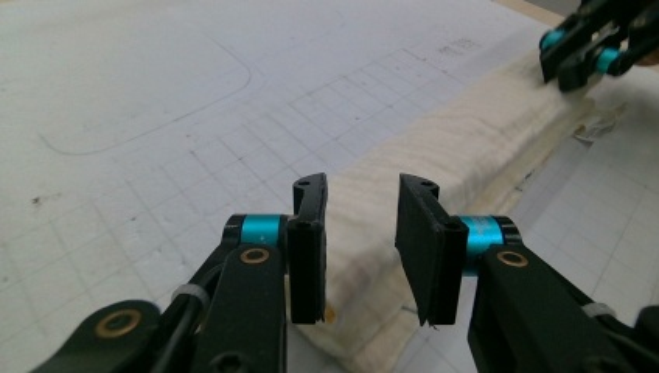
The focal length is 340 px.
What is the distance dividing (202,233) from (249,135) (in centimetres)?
7.6

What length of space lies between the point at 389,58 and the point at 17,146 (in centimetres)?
28.1

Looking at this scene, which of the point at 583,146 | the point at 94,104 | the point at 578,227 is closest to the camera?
the point at 578,227

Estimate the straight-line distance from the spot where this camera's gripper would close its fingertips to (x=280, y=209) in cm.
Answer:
8.4

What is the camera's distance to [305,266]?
0.076 metres

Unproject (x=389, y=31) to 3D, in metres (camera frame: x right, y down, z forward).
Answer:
(0.063, -0.157, 0.342)

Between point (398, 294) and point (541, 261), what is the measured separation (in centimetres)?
8.9

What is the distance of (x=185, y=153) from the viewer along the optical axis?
20.6cm

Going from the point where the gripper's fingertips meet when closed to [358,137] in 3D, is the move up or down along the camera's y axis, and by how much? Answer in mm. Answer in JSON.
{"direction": "up", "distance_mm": 40}

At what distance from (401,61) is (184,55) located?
0.189m

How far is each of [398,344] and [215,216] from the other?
0.110m

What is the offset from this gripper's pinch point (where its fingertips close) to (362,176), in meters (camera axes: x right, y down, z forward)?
(0.008, -0.012, 0.069)

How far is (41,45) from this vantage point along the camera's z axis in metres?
0.261

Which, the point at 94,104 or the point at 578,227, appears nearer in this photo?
the point at 578,227

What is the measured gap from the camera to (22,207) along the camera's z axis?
17.1 centimetres

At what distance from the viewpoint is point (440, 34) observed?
35.0 cm

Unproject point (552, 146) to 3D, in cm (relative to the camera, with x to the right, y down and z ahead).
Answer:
(16.3, -2.8, 24.3)

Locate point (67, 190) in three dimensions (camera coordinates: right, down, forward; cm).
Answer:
(-14.0, 0.3, 18.0)

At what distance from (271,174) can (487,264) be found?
0.150 metres

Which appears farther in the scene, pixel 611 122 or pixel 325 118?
pixel 611 122

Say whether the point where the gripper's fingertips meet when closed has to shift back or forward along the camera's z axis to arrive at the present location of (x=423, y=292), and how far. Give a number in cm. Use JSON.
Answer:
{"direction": "back", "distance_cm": 3.0}

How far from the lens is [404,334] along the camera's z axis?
0.145 metres

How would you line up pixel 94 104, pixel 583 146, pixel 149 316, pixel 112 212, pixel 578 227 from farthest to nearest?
1. pixel 583 146
2. pixel 94 104
3. pixel 578 227
4. pixel 112 212
5. pixel 149 316

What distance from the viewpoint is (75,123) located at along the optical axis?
0.694 feet

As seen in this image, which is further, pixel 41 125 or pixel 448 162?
pixel 41 125

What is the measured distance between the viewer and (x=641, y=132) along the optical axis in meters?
0.273

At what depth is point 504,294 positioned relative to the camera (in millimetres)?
61
